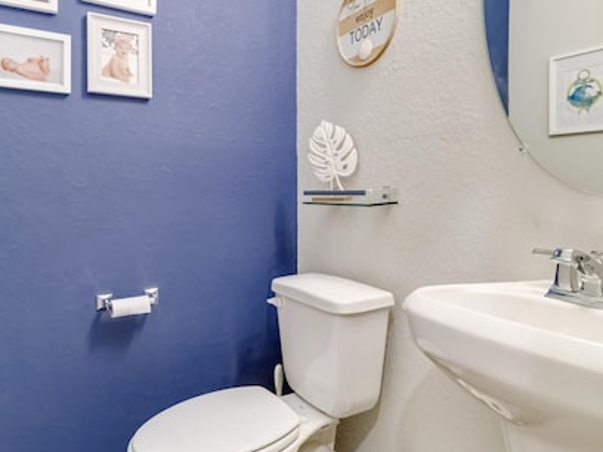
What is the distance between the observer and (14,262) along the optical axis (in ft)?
3.77

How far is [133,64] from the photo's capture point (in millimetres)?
1265

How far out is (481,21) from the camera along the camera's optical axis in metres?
1.01

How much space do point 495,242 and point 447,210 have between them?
0.48 feet

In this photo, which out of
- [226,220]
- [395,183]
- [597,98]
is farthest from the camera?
[226,220]

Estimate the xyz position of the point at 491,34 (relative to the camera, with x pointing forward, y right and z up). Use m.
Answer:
(0.98, 0.45, 0.46)

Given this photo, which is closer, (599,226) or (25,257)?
(599,226)

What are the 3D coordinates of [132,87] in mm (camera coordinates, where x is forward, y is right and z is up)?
(1269, -554, 452)

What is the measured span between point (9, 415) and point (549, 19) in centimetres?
174

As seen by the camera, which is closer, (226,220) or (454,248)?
(454,248)

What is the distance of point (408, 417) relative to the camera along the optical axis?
124cm

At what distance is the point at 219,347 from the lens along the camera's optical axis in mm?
1526

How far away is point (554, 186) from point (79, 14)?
4.51 feet

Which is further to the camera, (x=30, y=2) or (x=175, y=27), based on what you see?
(x=175, y=27)

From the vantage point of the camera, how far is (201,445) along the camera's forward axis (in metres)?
1.03

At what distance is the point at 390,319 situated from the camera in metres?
1.28

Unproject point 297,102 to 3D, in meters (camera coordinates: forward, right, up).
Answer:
(1.62, -0.02, 0.50)

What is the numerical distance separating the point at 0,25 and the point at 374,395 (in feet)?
5.00

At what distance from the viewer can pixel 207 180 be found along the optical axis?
145cm

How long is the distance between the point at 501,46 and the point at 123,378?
146 cm

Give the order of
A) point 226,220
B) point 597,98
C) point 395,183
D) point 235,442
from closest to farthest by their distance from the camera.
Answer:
1. point 597,98
2. point 235,442
3. point 395,183
4. point 226,220

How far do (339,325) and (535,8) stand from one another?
0.91 meters

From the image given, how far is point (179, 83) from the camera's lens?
1.36 meters
